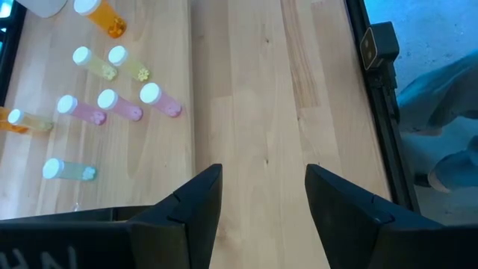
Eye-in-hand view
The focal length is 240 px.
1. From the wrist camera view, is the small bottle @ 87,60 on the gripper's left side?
yep
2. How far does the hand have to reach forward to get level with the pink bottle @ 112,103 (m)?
0.209 meters
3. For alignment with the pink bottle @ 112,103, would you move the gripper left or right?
left
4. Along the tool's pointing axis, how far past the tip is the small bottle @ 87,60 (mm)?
267 millimeters
